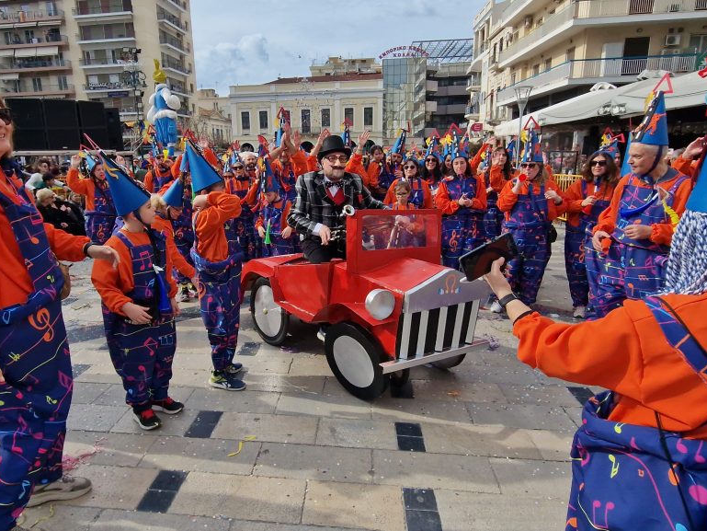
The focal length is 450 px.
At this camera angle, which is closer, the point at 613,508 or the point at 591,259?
the point at 613,508

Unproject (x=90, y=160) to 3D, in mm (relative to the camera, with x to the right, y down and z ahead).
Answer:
(-3457, -1379, 5832)

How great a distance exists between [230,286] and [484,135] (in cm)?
2837

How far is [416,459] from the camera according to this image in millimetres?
2975

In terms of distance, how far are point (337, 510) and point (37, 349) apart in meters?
1.77

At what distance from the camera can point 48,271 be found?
84.8 inches

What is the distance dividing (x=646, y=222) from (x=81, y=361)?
5.23 m

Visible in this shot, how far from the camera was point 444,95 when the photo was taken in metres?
63.1

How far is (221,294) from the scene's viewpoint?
3.77 meters

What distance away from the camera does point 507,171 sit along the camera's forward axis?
7.31m

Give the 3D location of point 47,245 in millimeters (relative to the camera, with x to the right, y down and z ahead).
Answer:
(-1504, -100, 2175)

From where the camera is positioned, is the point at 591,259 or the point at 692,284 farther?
the point at 591,259

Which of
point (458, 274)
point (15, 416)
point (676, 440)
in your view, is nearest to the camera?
point (676, 440)

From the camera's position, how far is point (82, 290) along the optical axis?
23.1 ft

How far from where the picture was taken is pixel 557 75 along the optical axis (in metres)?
25.6

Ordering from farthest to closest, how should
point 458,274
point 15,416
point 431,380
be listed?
point 431,380
point 458,274
point 15,416

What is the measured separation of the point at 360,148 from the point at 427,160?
7.83 ft

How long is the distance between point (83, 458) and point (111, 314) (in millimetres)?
971

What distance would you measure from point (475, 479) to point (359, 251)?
1.81 metres

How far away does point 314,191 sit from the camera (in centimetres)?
442

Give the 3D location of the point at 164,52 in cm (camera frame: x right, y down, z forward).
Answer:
(-2175, -2439, 5113)

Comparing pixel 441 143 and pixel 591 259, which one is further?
pixel 441 143

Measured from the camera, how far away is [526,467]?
115 inches
